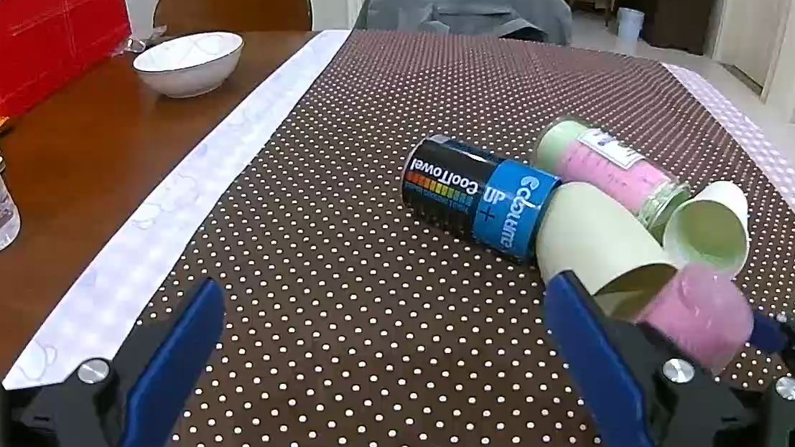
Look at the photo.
Someone behind the camera is looking at the blue-and-black CoolTowel canister. Which way should they turn their head to see the white paper cup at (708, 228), left or right? Answer in JSON.
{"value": "right"}

If this image were projected onto a thin screen and watched from in front of the screen, would the blue-and-black CoolTowel canister appear to the right or left of the white paper cup? Answer in JSON.
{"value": "left"}

Counting pixel columns from the left edge, does the white bowl at (169, 72) come after the middle column? Answer in JSON.
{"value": "no"}

